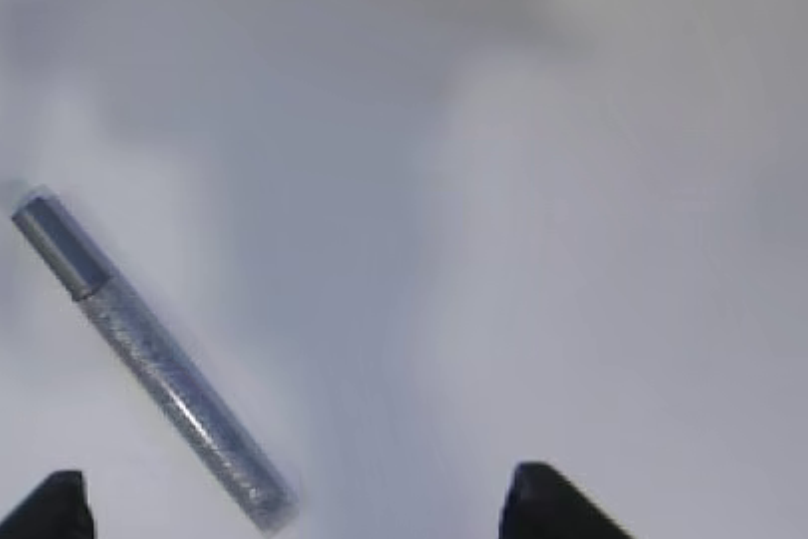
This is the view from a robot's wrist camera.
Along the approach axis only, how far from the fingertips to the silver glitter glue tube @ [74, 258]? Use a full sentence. The axial distance from the jaws to the silver glitter glue tube @ [74, 258] is 17.6 centimeters.
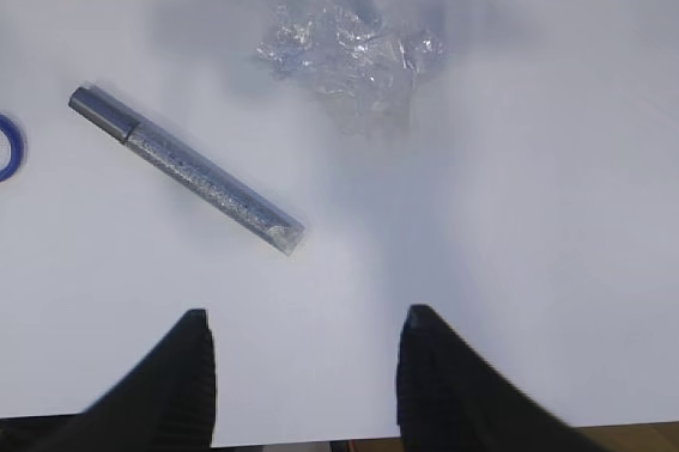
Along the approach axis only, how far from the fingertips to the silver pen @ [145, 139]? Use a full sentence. The axial distance from the jaws to the silver pen @ [145, 139] is 17.5 centimeters.
